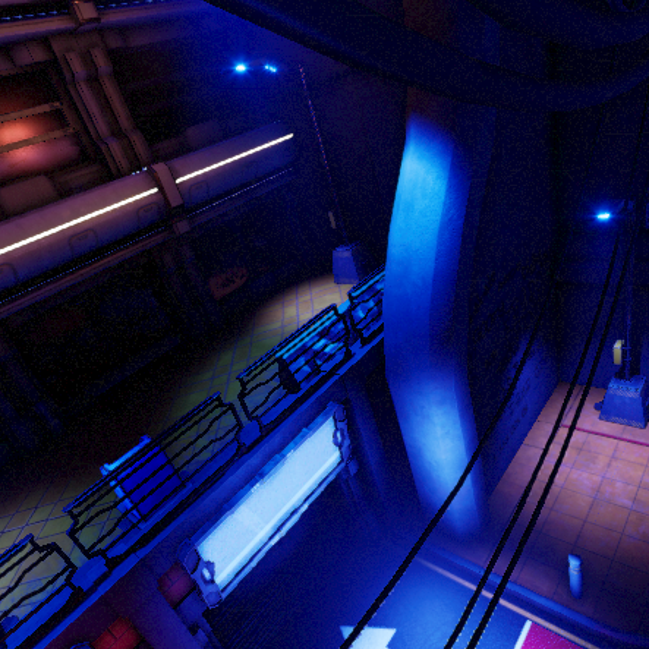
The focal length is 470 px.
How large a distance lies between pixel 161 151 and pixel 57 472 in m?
8.29

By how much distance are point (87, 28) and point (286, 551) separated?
12100 millimetres

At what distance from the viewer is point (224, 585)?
7.46m

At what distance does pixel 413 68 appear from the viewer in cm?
186

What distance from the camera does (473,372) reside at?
9784 millimetres

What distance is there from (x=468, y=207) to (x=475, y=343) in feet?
9.59

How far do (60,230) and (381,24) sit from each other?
10.3 m

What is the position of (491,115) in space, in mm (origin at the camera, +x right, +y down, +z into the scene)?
(2915, -3626, 8401)

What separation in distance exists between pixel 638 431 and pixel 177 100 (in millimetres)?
14791

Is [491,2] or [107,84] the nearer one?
[491,2]

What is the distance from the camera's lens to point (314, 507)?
10309 millimetres

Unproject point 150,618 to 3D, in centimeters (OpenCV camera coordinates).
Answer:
(-254, 430, 658)

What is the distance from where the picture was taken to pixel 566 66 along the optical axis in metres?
10.7

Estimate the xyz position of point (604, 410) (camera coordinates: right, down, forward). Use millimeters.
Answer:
(7383, 2310, 12215)

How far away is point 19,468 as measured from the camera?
33.5ft

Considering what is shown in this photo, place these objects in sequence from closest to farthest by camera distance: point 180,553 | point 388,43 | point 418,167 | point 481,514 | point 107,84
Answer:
point 388,43 → point 180,553 → point 418,167 → point 481,514 → point 107,84

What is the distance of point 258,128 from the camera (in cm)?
1402

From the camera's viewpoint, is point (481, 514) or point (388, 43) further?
point (481, 514)

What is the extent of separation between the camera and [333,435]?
8831mm

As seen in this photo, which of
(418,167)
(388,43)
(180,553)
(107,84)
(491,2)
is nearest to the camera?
(388,43)

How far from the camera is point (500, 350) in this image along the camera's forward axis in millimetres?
10650

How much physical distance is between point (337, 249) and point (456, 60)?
12117 millimetres

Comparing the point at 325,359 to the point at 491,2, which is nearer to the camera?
the point at 491,2
